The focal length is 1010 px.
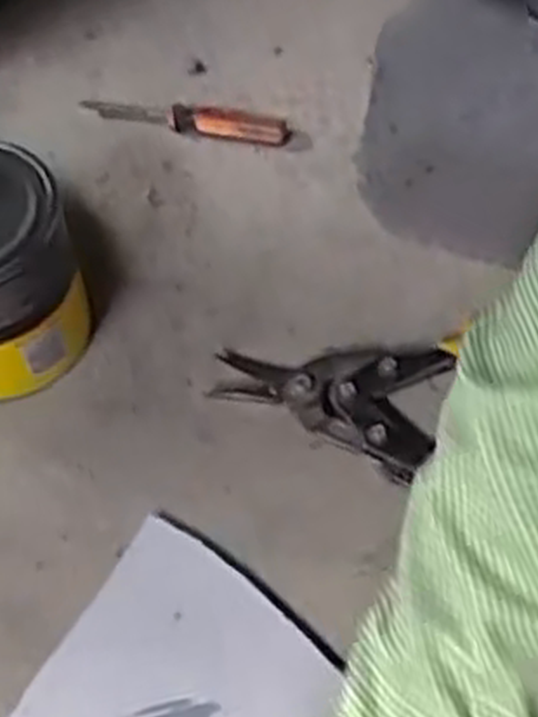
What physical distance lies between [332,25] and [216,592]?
1.484 ft

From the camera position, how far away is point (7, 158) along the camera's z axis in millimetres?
559

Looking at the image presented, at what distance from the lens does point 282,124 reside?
2.366 ft

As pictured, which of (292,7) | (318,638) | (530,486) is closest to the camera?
(530,486)

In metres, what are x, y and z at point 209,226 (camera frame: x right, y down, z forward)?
(-0.041, -0.091, 0.689)

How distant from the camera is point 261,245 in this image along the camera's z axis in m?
0.680

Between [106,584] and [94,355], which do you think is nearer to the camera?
[106,584]

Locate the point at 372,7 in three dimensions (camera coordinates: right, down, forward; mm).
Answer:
(84, -283, 793)

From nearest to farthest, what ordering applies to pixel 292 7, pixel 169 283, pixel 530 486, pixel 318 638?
pixel 530 486 → pixel 318 638 → pixel 169 283 → pixel 292 7

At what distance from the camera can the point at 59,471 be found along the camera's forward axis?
0.598 metres

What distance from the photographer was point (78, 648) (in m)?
0.541

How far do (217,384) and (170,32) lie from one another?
0.316m

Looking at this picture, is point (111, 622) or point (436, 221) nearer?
point (111, 622)

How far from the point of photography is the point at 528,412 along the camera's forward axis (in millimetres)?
327

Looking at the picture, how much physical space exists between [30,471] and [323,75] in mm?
368

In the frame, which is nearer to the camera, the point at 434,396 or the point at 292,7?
the point at 434,396

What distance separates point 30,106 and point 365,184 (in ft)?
0.872

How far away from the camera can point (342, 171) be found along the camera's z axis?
706 mm

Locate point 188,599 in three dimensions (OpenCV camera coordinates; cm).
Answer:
(-4.3, 12.6, 55.5)

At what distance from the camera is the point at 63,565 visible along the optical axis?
577 mm

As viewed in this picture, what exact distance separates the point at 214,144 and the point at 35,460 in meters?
0.263

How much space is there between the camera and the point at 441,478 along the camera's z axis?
356mm

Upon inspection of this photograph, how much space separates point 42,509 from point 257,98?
34.1 centimetres
